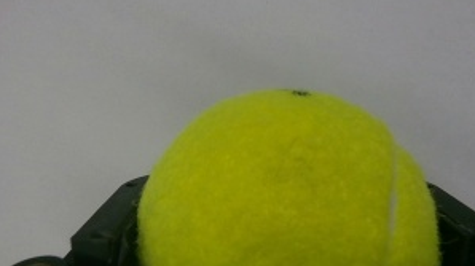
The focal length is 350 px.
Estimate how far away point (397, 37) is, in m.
0.14
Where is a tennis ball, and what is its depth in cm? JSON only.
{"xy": [290, 255], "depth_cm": 5.9}
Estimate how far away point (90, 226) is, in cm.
7.2
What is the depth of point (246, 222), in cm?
6.0
